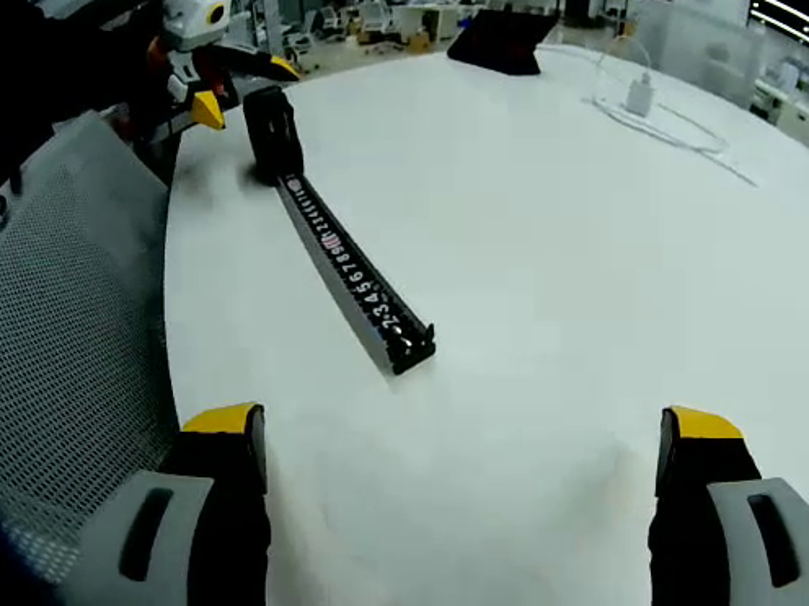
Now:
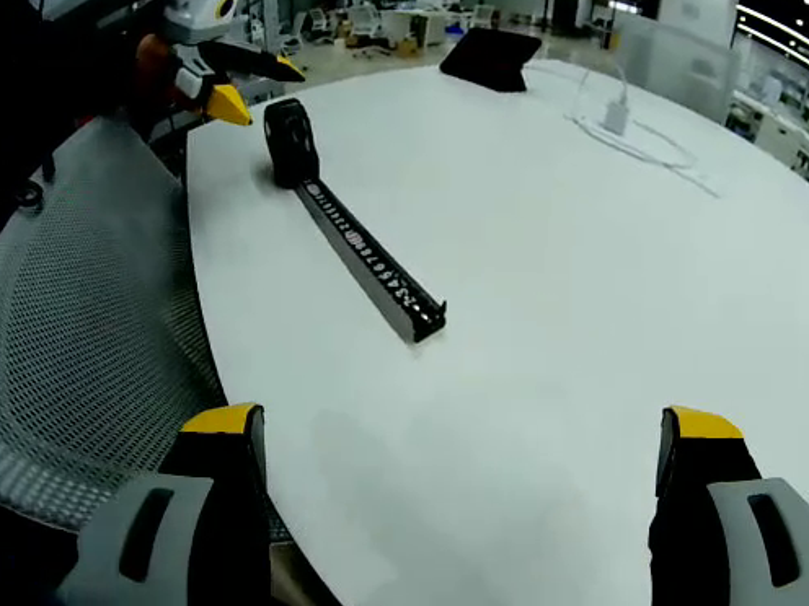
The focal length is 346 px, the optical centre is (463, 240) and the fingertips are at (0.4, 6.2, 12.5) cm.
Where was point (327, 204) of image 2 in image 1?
[306, 201]
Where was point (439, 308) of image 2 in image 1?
[426, 332]
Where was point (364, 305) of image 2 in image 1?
[338, 324]
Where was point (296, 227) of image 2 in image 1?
[273, 228]
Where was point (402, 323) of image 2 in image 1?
[379, 351]
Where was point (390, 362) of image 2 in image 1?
[368, 392]
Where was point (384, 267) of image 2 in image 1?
[362, 277]
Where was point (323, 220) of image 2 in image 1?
[300, 221]
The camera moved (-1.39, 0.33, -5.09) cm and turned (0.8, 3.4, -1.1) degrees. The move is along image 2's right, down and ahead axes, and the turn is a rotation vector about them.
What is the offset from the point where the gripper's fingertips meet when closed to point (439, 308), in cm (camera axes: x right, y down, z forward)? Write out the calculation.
In image 1: (426, 332)
Lens distortion: small
Without the rotation = (426, 332) rotated by (-0.8, -3.4, 1.1) degrees = (403, 337)
Parallax in x = 403 - 439 = -36 px
Pixels from centre = 403 - 463 = -60 px
Depth = (focal length · move right - pixels from centre · move ahead) / parallax = (346 · (-1.39) - (-60) · (-5.09)) / (-36) = (-480.94 - 305.4) / (-36) = -786.34 / (-36) = 21.8 cm
Right of the camera = (x - centre x) · depth / focal length = (439 - 463) · 21.8 / 346 = -1.5 cm
Down from the camera = (y - centre y) · depth / focal length = (308 - 240) · 21.8 / 346 = 4.3 cm
From the fingertips = (right, down, depth) - fingertips = (-1.5, 4.3, 21.8) - (0.4, 6.2, 12.5) = (-1.9, -1.9, 9.3) cm
Would the fingertips close on that exact spot? no
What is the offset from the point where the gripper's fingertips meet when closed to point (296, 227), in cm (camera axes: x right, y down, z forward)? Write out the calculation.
In image 1: (273, 228)
Lens distortion: too large to triangulate
Depth ≈ 28.5 cm
Right of the camera ≈ -15.0 cm
Down from the camera ≈ -1.2 cm
From the fingertips = (right, down, depth) - fingertips = (-15.0, -1.2, 28.5) - (0.4, 6.2, 12.5) = (-15.4, -7.4, 16.0) cm
Would the fingertips close on that exact spot? no
